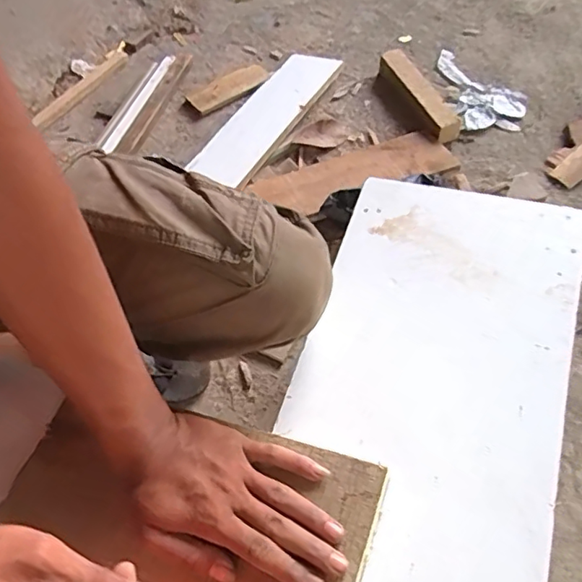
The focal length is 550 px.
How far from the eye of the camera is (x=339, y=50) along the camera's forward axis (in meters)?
1.156

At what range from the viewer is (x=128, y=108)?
1120 millimetres

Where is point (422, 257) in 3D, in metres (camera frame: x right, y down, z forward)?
(0.126, -0.032, 0.533)

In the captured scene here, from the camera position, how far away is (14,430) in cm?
50.7

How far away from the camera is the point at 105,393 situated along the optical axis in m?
0.350

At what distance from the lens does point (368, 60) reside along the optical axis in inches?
44.41

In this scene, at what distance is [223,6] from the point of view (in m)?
1.287

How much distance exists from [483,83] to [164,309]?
2.877 ft

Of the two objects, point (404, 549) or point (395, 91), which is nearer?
point (404, 549)

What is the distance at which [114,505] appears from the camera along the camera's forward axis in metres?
0.435

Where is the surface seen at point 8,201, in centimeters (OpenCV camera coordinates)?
(-13.0, -4.1, 25.7)

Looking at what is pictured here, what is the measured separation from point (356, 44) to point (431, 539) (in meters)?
1.045

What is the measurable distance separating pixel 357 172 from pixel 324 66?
28.6 cm

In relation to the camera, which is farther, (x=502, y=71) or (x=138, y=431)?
(x=502, y=71)

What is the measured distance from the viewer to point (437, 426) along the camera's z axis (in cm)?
44.8

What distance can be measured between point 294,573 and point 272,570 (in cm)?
1.5

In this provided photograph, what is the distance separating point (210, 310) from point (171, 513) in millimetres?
147

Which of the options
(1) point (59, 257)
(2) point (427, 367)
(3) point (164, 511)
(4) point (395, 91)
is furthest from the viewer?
(4) point (395, 91)

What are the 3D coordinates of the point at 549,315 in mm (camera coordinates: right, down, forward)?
(226, 22, 484)

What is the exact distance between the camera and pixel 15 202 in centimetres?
25.9

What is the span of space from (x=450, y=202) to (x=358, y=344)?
191mm

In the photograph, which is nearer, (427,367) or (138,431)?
(138,431)

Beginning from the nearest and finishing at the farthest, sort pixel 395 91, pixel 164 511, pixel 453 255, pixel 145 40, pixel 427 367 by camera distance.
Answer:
pixel 164 511 < pixel 427 367 < pixel 453 255 < pixel 395 91 < pixel 145 40
